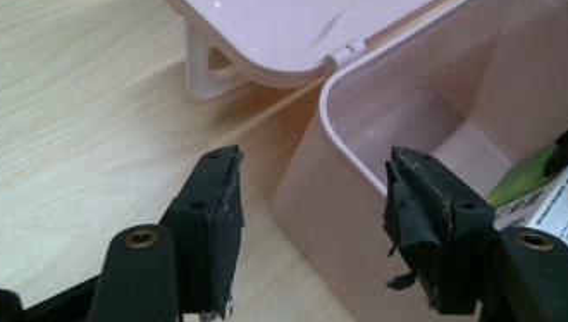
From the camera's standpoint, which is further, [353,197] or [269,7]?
[269,7]

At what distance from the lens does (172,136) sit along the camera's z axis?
27.2cm

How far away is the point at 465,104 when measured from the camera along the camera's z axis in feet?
1.09

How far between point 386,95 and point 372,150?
46 millimetres

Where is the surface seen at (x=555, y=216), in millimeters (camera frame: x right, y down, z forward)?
(143, 29, 196)

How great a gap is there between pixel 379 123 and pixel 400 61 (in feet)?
0.33

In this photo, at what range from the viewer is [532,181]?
24.7 centimetres

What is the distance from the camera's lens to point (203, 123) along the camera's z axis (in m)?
0.28

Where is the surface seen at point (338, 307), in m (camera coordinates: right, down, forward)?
(0.036, 0.096, 0.246)

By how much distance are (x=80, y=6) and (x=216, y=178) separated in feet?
0.97

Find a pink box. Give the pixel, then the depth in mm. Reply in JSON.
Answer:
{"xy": [367, 202], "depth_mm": 156}

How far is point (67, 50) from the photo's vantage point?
0.929 feet

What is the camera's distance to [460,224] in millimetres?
74

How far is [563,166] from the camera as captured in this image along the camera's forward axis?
0.720 feet

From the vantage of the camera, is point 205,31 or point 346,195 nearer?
point 346,195

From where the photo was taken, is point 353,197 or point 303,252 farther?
point 303,252

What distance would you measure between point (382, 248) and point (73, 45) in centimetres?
27.1

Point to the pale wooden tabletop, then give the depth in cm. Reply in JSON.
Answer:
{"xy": [49, 99], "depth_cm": 26.3}

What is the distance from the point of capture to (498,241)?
71 millimetres
